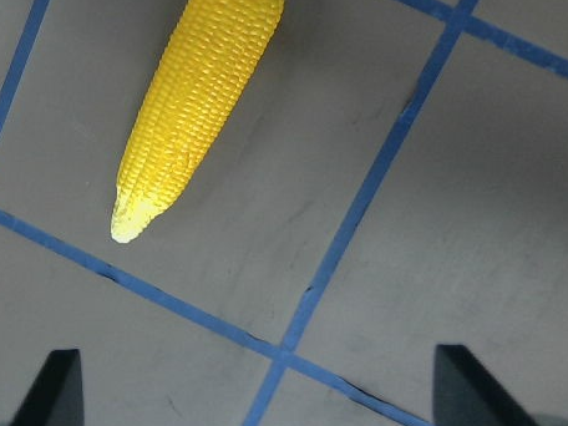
From the jaws, how far left or right is the corn near (222, 34) in millimetres? Format: JSON Use signs: + is left. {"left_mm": 5}
Measure how far the corn near (222, 34) sits above or below the gripper's centerline in the wrist view. (Unit: millimetres) Format: JSON Count up as positive. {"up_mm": 106}
Ignoring left-right and up-down, how far ahead of the fingers along the gripper's axis is the corn near (222, 34) in millimetres? Format: JSON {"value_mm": 164}
